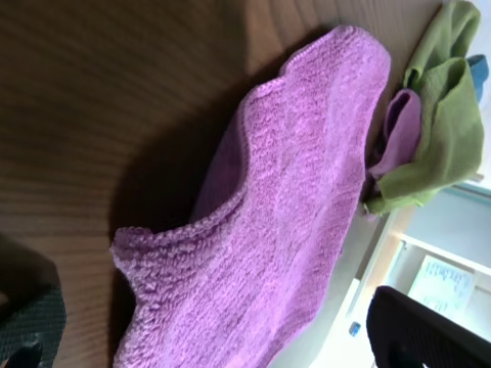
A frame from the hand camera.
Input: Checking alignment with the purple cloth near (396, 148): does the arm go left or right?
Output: Right!
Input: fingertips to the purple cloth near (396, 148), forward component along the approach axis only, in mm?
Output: Around 318 millimetres forward.
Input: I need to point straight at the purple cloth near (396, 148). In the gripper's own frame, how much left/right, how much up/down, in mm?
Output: It's 227 millimetres right and 68 millimetres down.
